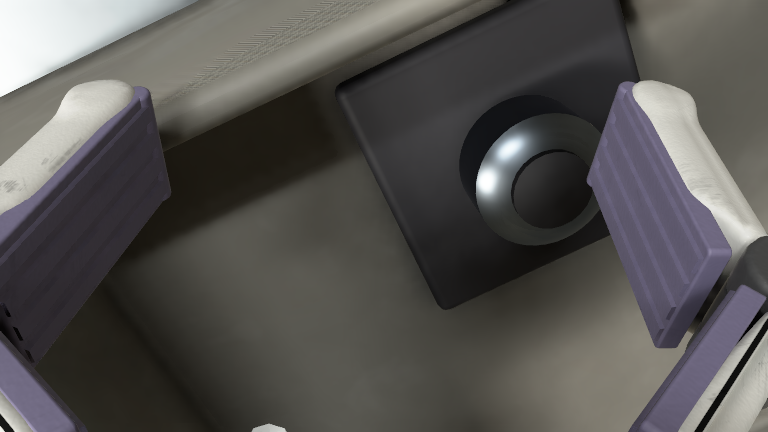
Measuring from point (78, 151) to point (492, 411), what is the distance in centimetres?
34.1

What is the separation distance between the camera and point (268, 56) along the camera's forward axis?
0.437 ft

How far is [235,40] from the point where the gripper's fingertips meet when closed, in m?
0.049

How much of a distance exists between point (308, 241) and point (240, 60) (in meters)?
0.204

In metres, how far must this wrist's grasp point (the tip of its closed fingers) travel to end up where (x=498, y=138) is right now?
0.155

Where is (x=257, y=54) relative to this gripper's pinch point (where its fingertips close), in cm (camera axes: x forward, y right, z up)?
(0.4, -2.1, 1.5)

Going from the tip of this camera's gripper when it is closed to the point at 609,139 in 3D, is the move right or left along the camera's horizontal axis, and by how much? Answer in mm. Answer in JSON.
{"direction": "right", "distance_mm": 47}

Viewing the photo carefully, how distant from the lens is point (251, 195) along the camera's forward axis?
0.326m

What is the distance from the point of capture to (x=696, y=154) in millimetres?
113

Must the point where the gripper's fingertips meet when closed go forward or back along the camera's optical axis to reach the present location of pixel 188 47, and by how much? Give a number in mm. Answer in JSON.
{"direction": "forward", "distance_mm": 51}

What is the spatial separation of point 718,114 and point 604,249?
0.287 ft

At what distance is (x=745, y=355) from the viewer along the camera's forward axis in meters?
0.086

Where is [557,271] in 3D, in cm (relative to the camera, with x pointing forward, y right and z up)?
(37.0, 9.3, -3.0)

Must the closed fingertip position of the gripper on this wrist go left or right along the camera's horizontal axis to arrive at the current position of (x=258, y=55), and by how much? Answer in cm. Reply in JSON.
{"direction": "left", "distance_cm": 2.1}

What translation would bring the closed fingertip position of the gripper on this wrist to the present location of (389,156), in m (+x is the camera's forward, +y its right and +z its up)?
(0.178, 0.006, 0.009)

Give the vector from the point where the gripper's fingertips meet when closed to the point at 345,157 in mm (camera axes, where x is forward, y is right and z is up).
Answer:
(190, -14, 10)

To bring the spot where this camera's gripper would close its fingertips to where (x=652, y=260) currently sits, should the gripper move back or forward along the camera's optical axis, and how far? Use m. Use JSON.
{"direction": "back", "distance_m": 0.020}

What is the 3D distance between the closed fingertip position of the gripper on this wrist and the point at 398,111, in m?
0.172

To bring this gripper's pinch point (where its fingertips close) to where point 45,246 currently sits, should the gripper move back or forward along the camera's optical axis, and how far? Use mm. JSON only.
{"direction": "back", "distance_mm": 33}

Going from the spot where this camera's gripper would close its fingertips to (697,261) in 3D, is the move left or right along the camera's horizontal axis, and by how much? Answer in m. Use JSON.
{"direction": "right", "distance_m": 0.049}
